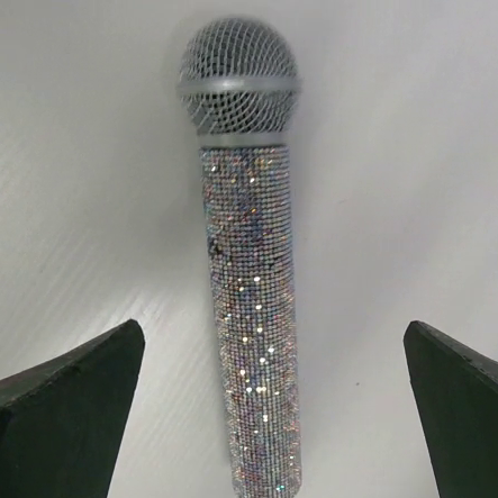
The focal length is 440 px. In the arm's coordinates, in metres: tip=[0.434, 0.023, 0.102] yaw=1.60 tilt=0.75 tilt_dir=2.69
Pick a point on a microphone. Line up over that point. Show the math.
Microphone: at (238, 89)
Spot straight below the gripper: (231, 296)
Gap right in the image ≈ -0.001 m
Gap up in the image ≈ 0.082 m
Image right, in the arm's axes = (cos(yaw), sin(yaw)) = (cos(1.60), sin(1.60)) = (-0.029, 1.000)
Image up, in the arm's axes = (-sin(yaw), cos(yaw)) = (-1.000, -0.029)
Move = gap right × image right + gap up × image up = -0.001 × (-0.029, 1.000) + 0.082 × (-1.000, -0.029) = (-0.082, -0.003) m
Goal = tip + move = (0.434, 0.023) + (-0.082, -0.003) = (0.352, 0.020) m
Length of the move = √((-0.082)² + (-0.003)²) = 0.082 m
Lined up before the move (within 0.02 m)? 0.082 ≥ 0.02, so no
